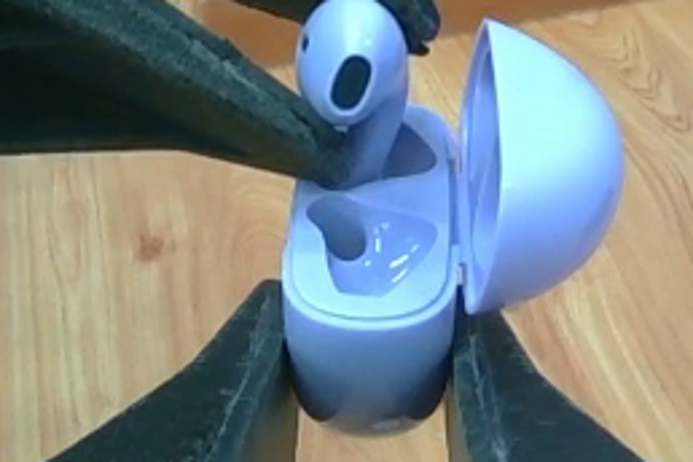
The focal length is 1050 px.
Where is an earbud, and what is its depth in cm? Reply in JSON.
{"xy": [355, 73], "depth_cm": 11.9}
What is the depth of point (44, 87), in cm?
14.8
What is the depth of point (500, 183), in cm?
10.9
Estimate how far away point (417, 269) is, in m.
0.12
